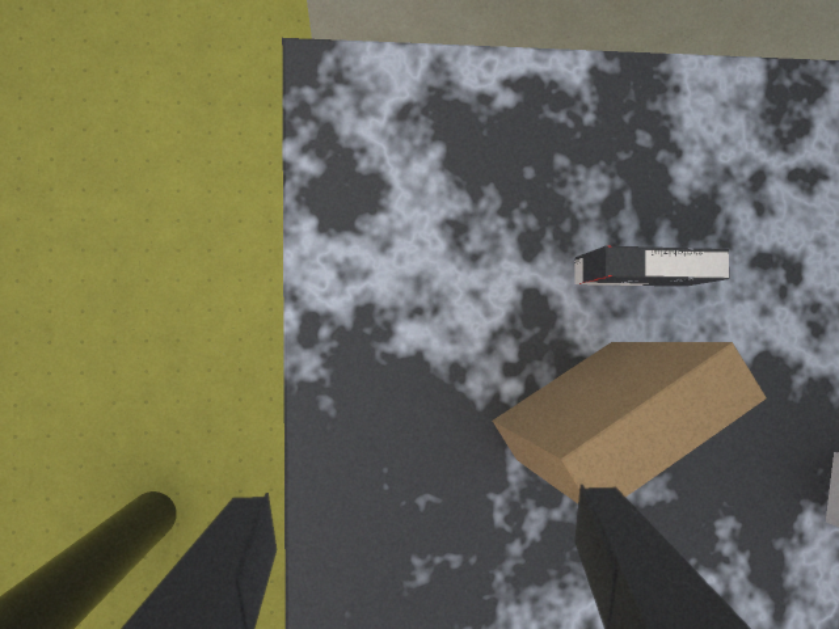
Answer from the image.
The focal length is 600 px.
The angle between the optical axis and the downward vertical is 7 degrees.
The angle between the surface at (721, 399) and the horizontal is 0 degrees.
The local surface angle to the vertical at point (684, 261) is 90 degrees.
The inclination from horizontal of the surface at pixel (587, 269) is 90 degrees.
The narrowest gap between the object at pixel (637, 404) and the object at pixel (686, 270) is 35 mm.
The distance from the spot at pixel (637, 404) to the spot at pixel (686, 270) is 113 mm.
